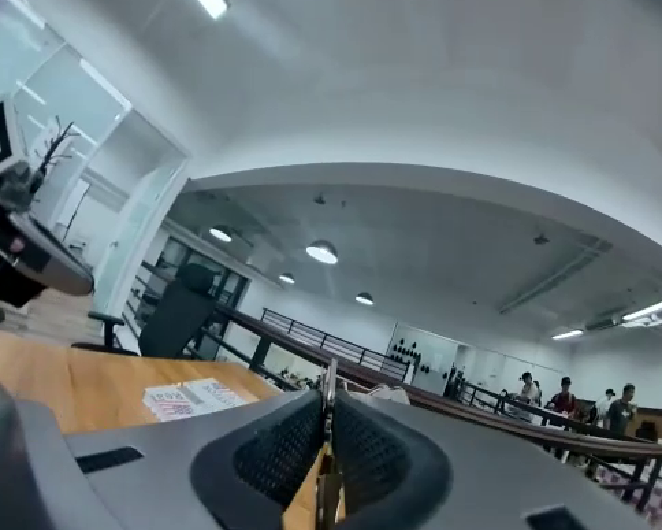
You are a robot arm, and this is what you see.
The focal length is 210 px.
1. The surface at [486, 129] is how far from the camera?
1.24 m
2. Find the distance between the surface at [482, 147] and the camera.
1.16 m
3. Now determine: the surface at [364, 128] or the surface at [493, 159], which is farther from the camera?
the surface at [364, 128]
